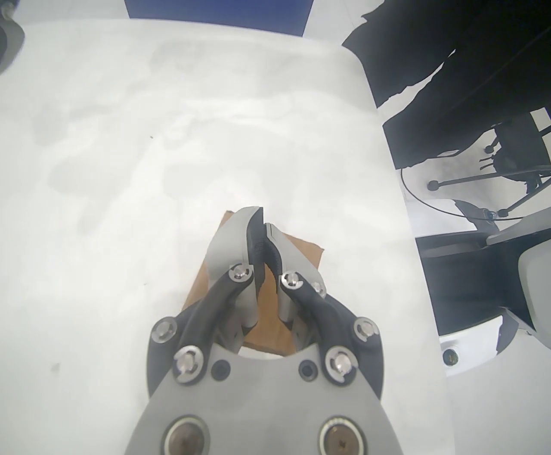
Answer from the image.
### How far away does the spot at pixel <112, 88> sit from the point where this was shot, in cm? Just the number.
25.5

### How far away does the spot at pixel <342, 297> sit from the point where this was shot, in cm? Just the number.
23.8

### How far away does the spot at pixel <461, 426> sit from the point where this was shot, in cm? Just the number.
89.2

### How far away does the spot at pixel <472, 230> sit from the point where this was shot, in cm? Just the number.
71.5

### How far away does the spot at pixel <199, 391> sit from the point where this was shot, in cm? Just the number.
5.4

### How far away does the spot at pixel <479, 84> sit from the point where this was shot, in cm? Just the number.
36.9

